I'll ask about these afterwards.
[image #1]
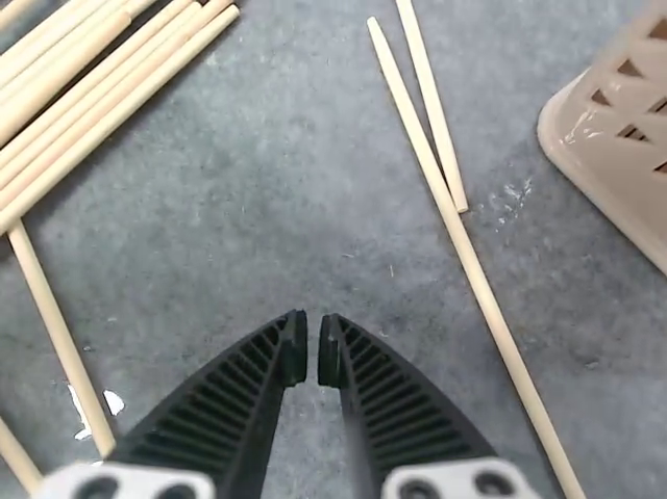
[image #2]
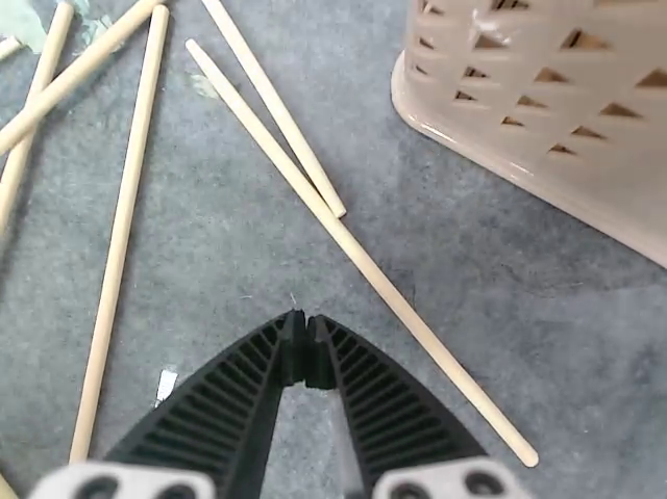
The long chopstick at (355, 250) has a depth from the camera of 0.169 m.
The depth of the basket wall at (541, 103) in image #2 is 0.116 m.
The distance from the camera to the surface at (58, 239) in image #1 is 0.175 m.
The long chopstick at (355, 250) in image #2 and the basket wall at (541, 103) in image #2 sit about 0.078 m from each other.
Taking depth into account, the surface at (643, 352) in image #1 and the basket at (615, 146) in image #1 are 0.074 m apart.
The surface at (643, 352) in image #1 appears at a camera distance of 0.167 m.
